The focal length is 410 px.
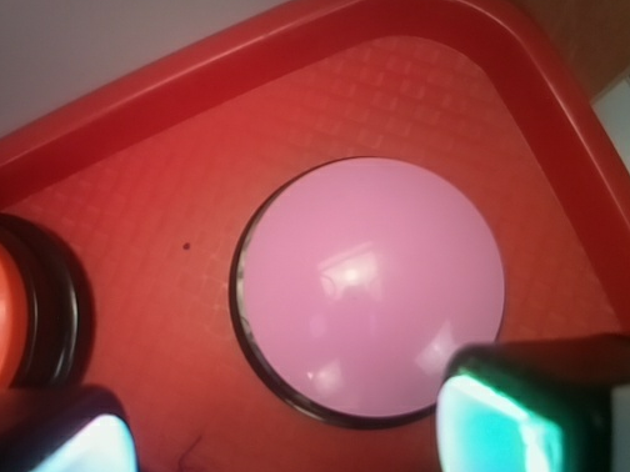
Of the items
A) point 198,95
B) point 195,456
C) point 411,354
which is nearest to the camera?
point 411,354

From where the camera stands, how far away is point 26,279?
0.12 meters

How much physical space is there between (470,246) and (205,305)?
0.286 ft

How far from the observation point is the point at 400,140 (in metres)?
0.15

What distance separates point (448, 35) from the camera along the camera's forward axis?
158 mm

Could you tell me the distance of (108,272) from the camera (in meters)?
0.14

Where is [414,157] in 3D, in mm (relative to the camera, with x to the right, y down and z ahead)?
(36, -28, 152)

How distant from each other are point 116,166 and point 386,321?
11.4 cm

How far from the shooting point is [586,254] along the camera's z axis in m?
0.14

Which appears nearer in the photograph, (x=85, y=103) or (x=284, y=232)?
(x=284, y=232)

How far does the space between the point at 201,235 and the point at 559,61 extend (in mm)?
135

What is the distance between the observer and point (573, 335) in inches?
5.44

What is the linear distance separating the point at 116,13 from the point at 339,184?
87mm

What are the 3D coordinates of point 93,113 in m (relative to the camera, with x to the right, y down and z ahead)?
(-0.078, -0.044, 0.141)

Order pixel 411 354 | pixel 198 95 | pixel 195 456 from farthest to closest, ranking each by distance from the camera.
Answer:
pixel 198 95 → pixel 195 456 → pixel 411 354

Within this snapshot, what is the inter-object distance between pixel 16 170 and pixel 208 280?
0.267ft

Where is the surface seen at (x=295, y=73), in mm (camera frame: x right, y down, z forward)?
(-7, -62, 159)

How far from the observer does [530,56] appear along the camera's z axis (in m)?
0.14

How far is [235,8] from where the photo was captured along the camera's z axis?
0.466ft

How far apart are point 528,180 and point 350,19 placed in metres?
0.09

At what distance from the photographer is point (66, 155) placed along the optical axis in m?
0.14

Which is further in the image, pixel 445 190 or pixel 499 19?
pixel 499 19

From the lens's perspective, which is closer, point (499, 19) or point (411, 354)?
point (411, 354)
